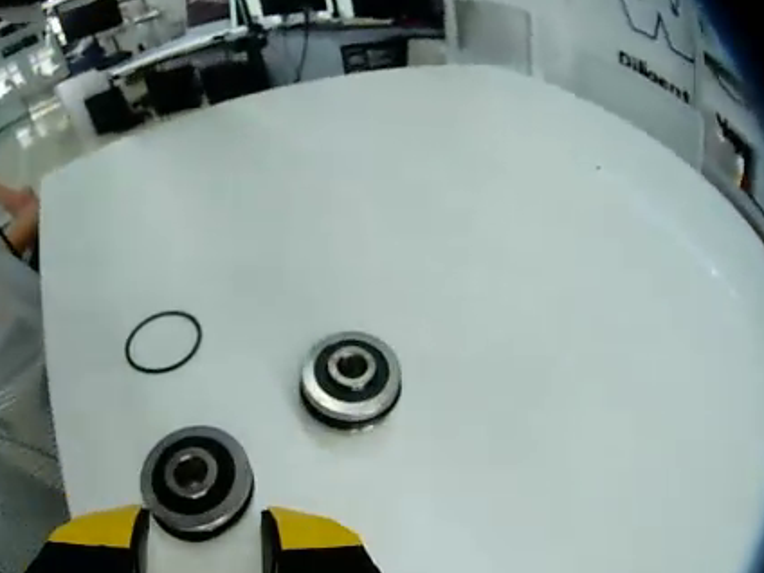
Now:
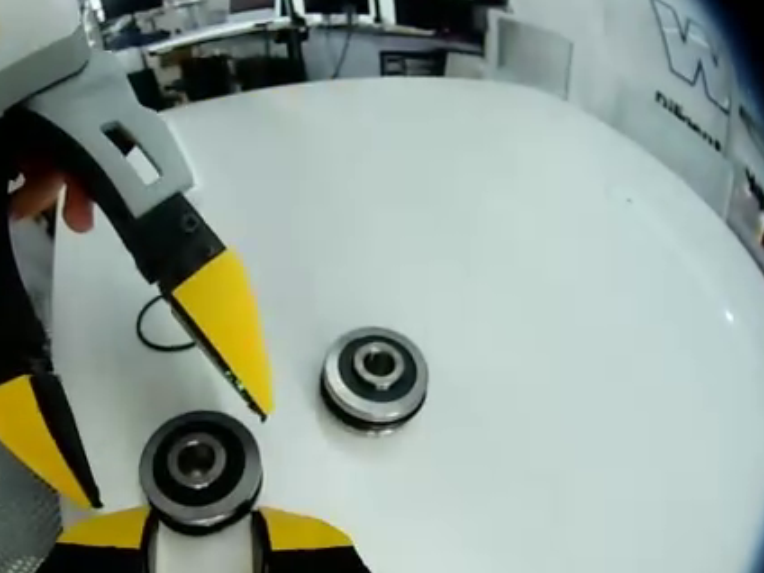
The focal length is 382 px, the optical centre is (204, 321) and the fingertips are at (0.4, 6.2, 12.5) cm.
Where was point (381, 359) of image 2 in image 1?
[353, 362]
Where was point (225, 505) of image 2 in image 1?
[221, 511]
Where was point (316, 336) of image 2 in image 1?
[292, 343]
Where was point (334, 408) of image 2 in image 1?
[313, 411]
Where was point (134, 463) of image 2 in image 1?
[135, 481]
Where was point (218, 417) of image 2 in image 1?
[208, 431]
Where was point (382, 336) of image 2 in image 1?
[354, 339]
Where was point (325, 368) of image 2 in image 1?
[302, 375]
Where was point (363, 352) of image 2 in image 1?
[336, 357]
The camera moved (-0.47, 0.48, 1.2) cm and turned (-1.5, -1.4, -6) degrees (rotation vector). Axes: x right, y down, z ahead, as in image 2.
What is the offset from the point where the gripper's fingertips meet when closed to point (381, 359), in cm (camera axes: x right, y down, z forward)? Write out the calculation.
Match in image 1: (353, 362)
Lens distortion: too large to triangulate
Estimated depth ≈ 13.3 cm
Right of the camera ≈ 6.7 cm
Down from the camera ≈ 1.4 cm
Offset = (right, down, depth) − fingertips = (6.7, 1.4, 13.3) − (0.4, 6.2, 12.5) = (6.3, -4.8, 0.8) cm
Is that point where the fingertips would close? no
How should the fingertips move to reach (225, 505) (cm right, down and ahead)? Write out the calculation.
Match in image 1: (221, 511)
Lens distortion: too large to triangulate
Estimated depth ≈ 11.0 cm
Right of the camera ≈ 0.6 cm
Down from the camera ≈ 5.8 cm
Offset = (right, down, depth) − fingertips = (0.6, 5.8, 11.0) − (0.4, 6.2, 12.5) = (0.2, -0.4, -1.5) cm
Is that point where the fingertips would close? yes
